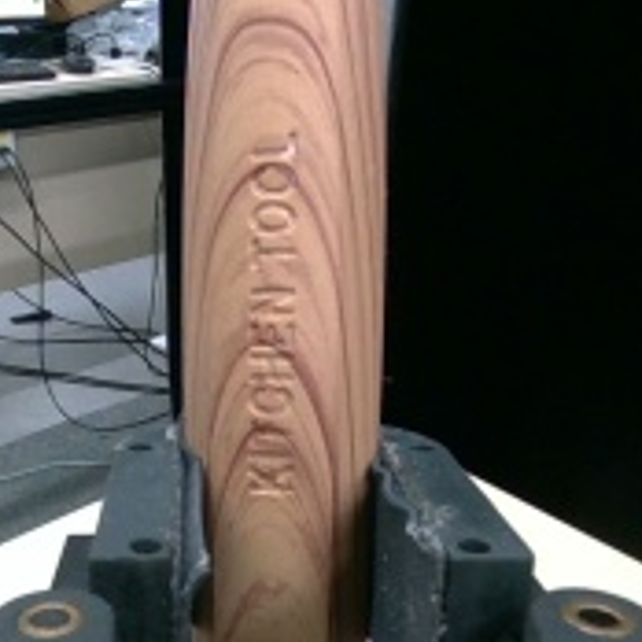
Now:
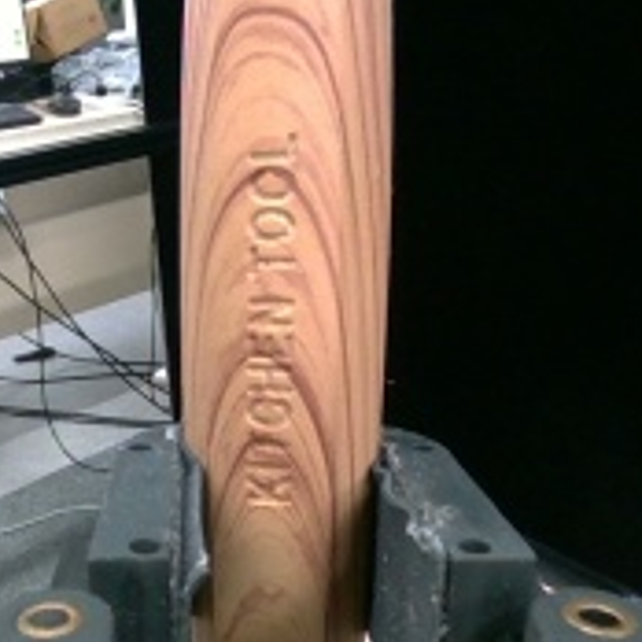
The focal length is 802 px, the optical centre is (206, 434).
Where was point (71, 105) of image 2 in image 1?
[85, 64]
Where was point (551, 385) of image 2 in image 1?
[543, 336]
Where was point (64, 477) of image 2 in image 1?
[57, 433]
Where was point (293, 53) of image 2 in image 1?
moved
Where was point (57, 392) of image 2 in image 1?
[55, 353]
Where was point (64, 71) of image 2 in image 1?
[79, 32]
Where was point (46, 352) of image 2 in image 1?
[44, 314]
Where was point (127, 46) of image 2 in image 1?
[142, 12]
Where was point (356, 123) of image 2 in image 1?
moved
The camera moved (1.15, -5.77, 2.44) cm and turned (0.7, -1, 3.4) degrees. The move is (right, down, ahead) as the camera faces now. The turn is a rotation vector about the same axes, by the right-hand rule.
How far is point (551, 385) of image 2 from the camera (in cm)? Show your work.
In image 1: (543, 336)
Lens distortion: small
Without the rotation = (543, 336) rotated by (-0.7, 1, -3.4) degrees = (553, 325)
Parallax in y = 325 - 385 = -60 px
Pixels from centre = 325 - 434 = -109 px
Depth = (focal length * move down - pixels from centre * move ahead) / parallax = (802 * (-5.77) - (-109) * 2.44) / (-60) = (-4627.54 - (-265.96)) / (-60) = -4361.58 / (-60) = 72.7 cm
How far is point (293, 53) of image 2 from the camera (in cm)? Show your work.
In image 1: it moved, so can't triangulate
Estimated depth: about 8.8 cm
